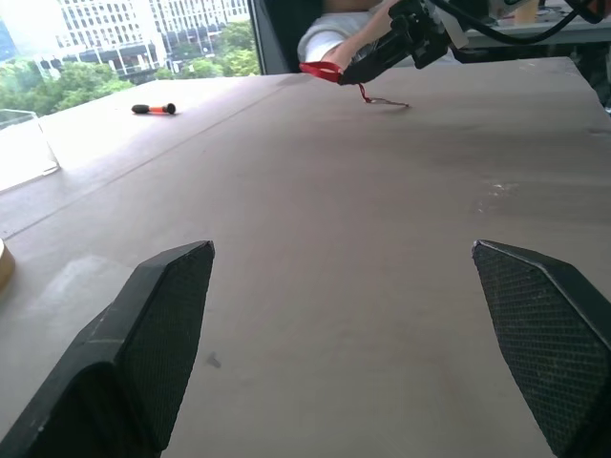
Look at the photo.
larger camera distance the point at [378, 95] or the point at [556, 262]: the point at [378, 95]
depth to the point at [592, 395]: 2.4 in
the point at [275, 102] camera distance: 20.5 in
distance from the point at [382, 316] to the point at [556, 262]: 3.6 in
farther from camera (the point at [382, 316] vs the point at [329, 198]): the point at [329, 198]
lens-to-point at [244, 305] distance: 6.9 in
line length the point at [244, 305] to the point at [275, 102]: 16.1 in
